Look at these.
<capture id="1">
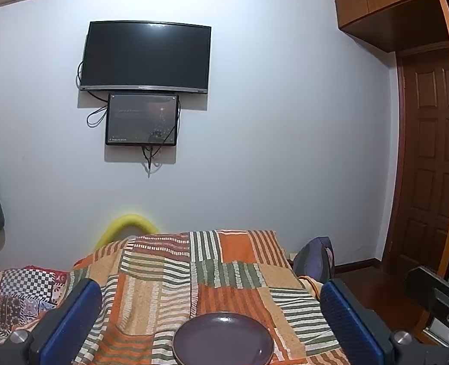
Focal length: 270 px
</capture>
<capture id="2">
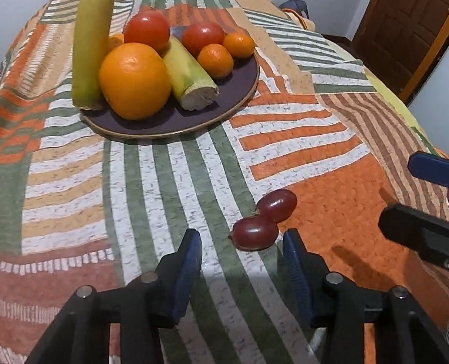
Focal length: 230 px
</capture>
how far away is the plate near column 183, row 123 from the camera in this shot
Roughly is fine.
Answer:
0.2 m
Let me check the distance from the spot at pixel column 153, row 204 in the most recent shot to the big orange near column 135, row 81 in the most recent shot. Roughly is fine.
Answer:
0.1 m
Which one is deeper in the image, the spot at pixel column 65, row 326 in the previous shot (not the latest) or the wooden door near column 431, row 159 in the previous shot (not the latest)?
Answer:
the wooden door near column 431, row 159 in the previous shot (not the latest)
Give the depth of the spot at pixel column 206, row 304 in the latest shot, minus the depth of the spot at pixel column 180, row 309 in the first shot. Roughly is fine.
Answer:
-0.4 m
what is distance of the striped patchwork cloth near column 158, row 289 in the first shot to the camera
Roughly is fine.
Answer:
0.6 m
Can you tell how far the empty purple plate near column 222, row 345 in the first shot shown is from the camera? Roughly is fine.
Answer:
0.4 m
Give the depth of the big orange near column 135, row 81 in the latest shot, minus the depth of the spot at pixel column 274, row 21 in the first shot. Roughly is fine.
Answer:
-1.5 m
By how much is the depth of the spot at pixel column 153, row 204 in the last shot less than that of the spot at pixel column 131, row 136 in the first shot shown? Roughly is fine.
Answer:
1.2 m
